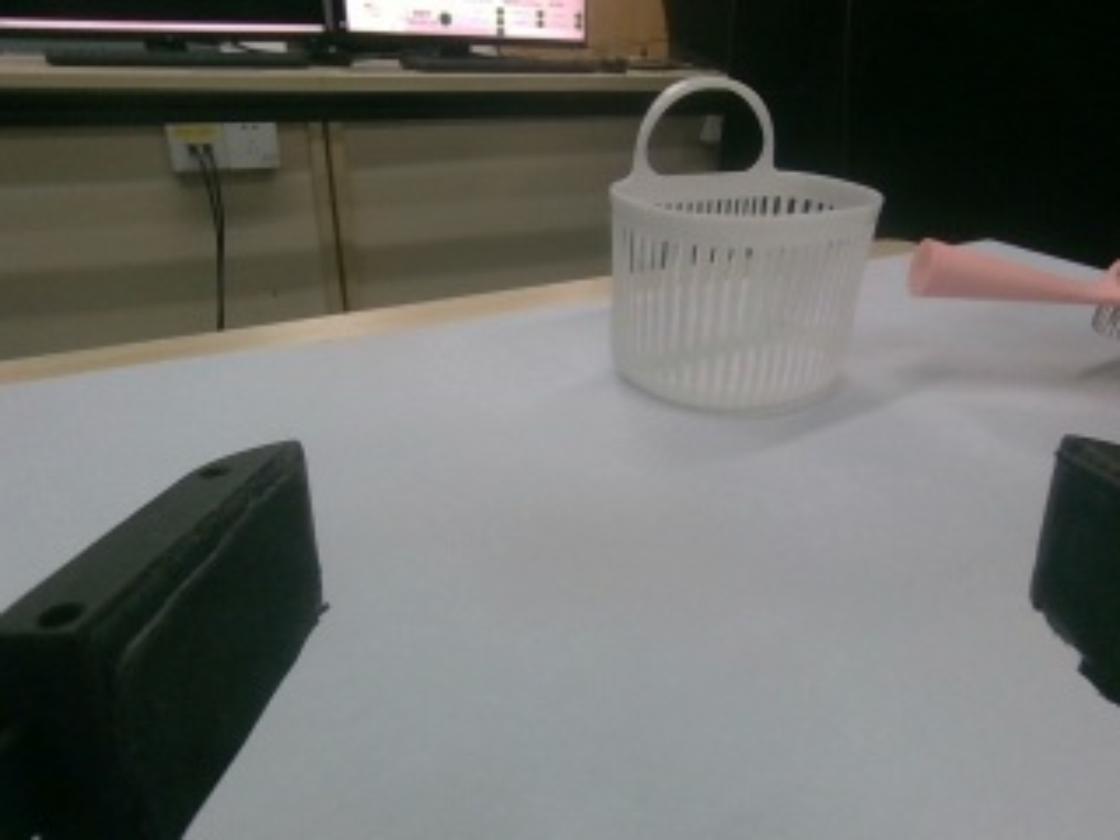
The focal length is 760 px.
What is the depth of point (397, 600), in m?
0.24
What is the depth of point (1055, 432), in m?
0.36
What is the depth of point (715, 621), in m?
0.24
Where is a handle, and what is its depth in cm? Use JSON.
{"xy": [708, 82], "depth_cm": 37.0}
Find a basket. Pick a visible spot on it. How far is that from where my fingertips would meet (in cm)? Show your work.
Where the fingertips would meet: at (665, 470), depth ≈ 11.4 cm
Basket: at (740, 243), depth ≈ 31.6 cm
Forward = object depth - fingertip depth = 31.6 - 11.4 = 20.2 cm
Right of the fingertips ≈ 4.8 cm
Down from the fingertips ≈ -8.1 cm
Total distance = √(forward² + right² + down²) = √(20.2² + 4.8² + (-8.1)²) = 22.3 cm
